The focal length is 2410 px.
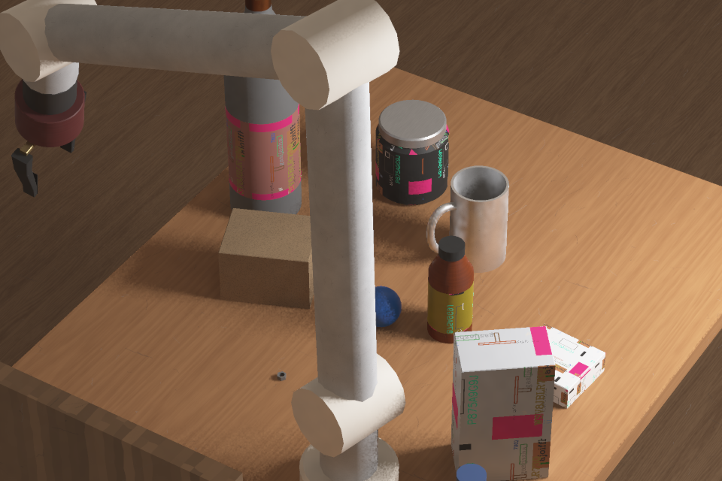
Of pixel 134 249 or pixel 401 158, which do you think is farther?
pixel 134 249

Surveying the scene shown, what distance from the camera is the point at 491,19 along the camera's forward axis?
450.6cm

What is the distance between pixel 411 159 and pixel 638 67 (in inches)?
61.62

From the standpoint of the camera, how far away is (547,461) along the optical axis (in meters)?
2.584

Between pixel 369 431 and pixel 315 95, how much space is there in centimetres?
44.1

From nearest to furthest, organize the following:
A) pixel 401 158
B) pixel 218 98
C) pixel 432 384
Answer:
1. pixel 432 384
2. pixel 401 158
3. pixel 218 98

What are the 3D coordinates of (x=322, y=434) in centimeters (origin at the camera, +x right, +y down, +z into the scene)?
(-4.0, 20.1, 249.2)

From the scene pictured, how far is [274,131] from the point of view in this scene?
283.8cm

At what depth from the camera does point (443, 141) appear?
2915 millimetres

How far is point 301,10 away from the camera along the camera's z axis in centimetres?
453.1

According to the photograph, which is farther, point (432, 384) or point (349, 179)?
point (432, 384)

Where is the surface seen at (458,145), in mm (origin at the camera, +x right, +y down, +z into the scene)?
(123, -121, 3049)

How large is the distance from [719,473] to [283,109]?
1114mm

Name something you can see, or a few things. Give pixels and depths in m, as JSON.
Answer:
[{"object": "box", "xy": [503, 401], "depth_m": 2.519}]

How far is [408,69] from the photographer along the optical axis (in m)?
4.386

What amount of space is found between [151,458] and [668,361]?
3.450 feet

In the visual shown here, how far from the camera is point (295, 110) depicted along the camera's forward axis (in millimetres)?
2850

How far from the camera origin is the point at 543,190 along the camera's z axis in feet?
9.771
